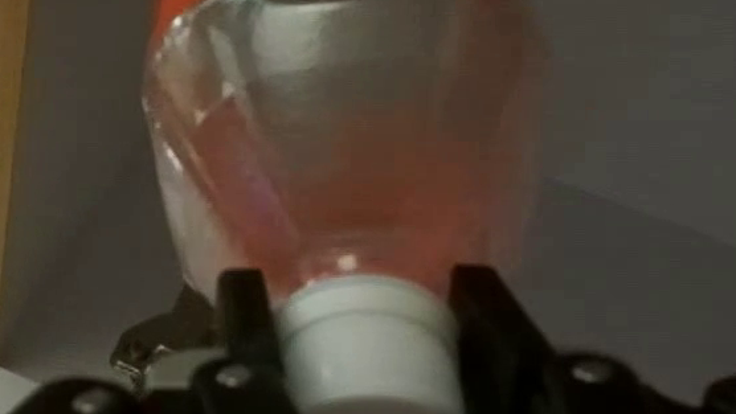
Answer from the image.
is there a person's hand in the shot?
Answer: no, no hand in view
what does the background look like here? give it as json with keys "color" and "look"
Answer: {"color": "grey", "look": "plain and dim"}
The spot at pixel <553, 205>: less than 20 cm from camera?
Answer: No.
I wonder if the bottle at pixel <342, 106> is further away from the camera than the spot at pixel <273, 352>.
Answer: Yes.
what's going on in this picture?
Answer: a clear bottle with some red on it and a white cap is right up close to the camera, with the cap between two black gripper fingers.
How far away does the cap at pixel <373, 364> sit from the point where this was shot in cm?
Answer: 15
